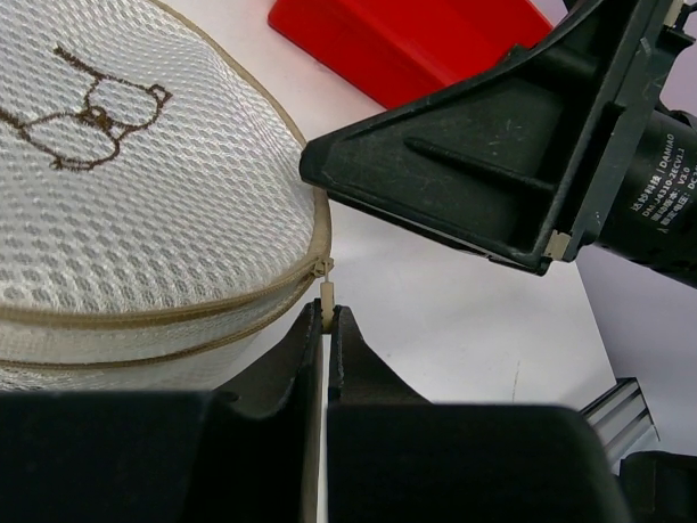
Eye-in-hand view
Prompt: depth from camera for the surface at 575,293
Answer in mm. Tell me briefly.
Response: 622 mm from the camera.

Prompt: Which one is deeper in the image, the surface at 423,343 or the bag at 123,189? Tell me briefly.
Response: My answer is the surface at 423,343.

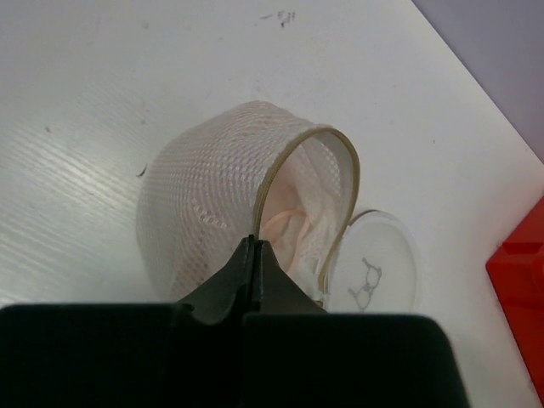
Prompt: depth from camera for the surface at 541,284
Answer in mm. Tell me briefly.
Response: 392 mm from the camera.

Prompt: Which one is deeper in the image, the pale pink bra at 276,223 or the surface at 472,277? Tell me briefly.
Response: My answer is the surface at 472,277.

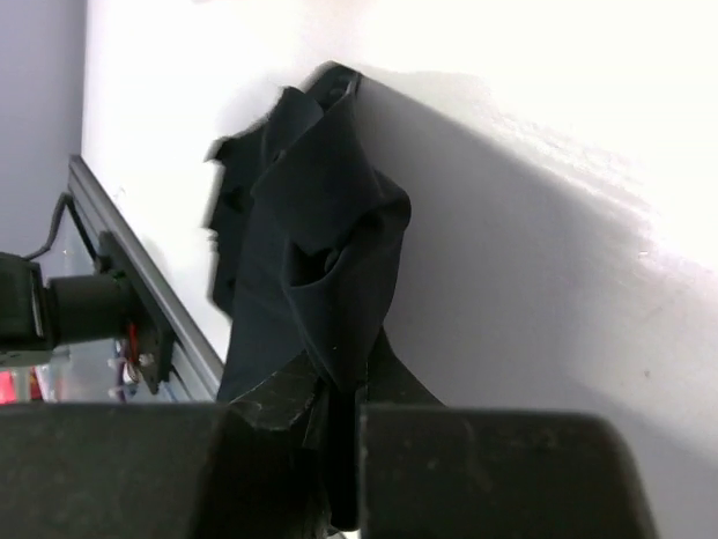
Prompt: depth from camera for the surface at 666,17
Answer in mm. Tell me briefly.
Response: 112 mm from the camera.

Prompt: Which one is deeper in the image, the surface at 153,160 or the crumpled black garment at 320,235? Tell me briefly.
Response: My answer is the surface at 153,160.

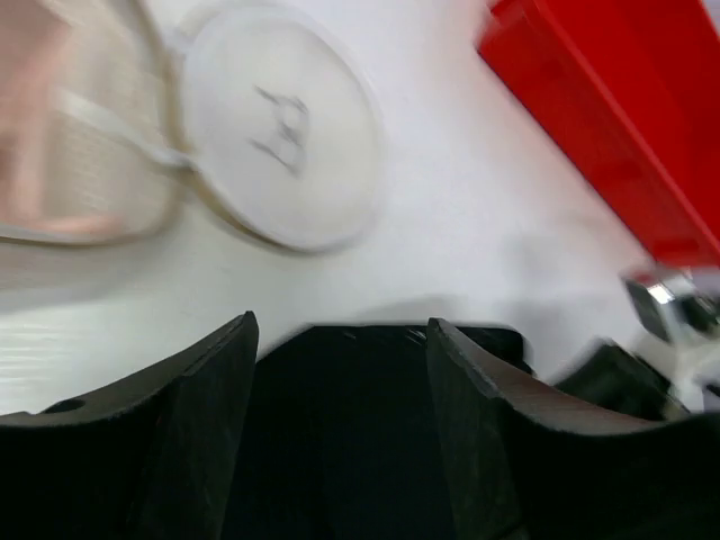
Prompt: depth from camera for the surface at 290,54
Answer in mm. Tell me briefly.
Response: 301 mm from the camera.

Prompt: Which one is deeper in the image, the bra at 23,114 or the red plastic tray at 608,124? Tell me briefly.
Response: My answer is the red plastic tray.

